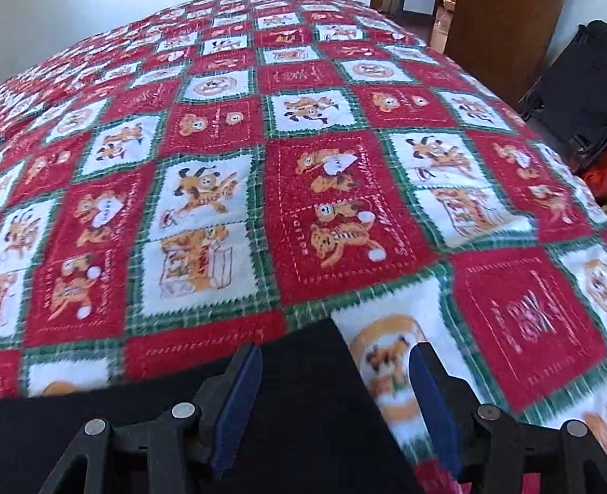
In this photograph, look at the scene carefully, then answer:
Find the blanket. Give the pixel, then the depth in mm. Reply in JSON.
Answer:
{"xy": [278, 167], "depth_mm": 246}

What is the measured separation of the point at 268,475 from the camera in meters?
0.12

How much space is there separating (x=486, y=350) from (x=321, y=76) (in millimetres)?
342

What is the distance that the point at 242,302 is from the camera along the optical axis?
7.03 inches

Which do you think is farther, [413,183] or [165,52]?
[165,52]

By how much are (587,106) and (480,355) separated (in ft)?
5.50

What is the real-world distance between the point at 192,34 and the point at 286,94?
399 mm

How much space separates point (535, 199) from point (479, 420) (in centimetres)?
24.4

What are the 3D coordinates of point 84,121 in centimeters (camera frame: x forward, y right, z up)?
(31.1, -28.1, 16.1)

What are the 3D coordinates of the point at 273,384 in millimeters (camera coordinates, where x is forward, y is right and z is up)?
(144, -16, -66)

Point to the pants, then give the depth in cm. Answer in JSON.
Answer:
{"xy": [304, 443], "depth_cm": 12.5}

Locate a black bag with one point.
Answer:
[600,83]

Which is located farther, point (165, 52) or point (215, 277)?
point (165, 52)

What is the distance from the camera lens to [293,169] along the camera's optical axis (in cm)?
24.4

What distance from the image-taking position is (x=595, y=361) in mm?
126

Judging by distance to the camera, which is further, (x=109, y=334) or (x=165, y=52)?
(x=165, y=52)

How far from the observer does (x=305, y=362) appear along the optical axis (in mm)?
150

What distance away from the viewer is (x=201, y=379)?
5.83 inches

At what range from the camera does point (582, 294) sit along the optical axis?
0.16 m

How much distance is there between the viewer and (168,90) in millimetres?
341
